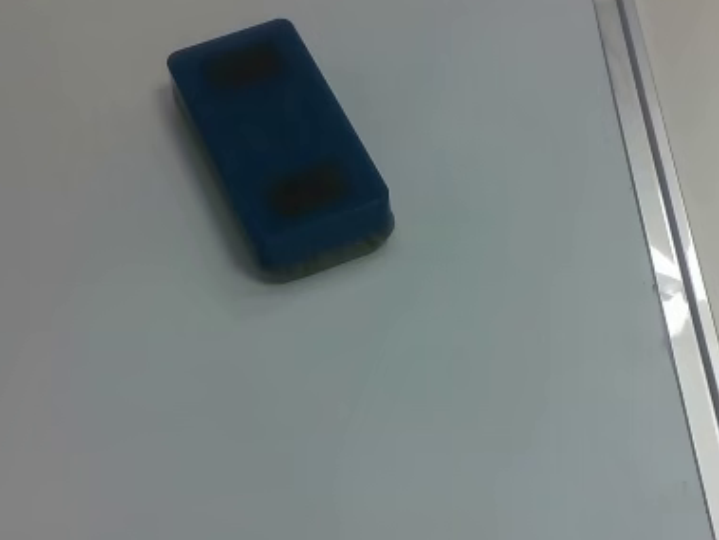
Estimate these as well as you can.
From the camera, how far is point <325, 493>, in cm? Approx. 38.6 cm.
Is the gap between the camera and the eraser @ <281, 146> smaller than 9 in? No.
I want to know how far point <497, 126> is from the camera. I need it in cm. Approx. 48.6 cm.
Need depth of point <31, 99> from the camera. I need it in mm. Approx. 496 mm.
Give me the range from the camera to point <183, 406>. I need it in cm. Approx. 40.9 cm.
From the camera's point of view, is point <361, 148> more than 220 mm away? Yes.
